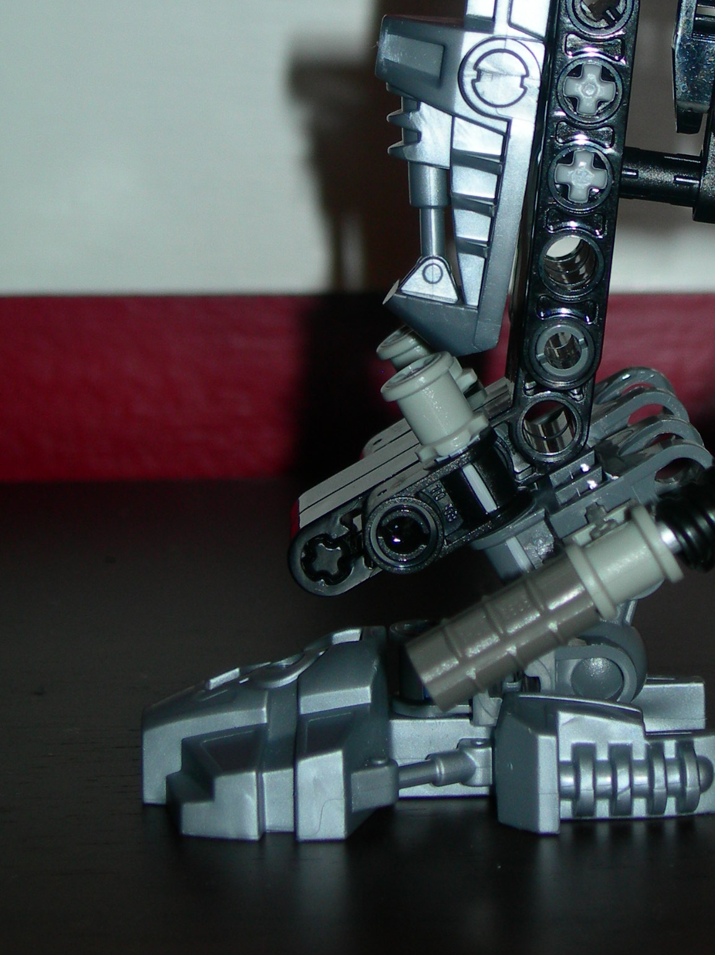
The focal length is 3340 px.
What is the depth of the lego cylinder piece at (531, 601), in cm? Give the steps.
Endpoints: (422, 684), (667, 535)
Real span ≈ 2.5 cm
Span in the image = √((667 - 422)² + (684 - 535)²) = 287 px
Depth = focal length · real span / span in the image = 3340 · 2.5 / 287 = 29.1 cm
